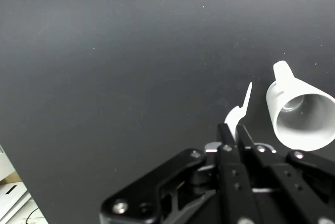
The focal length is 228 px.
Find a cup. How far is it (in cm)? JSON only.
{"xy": [301, 131], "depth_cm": 34.7}
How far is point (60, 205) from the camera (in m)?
0.625
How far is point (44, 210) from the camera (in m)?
0.642
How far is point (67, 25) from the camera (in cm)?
43.6
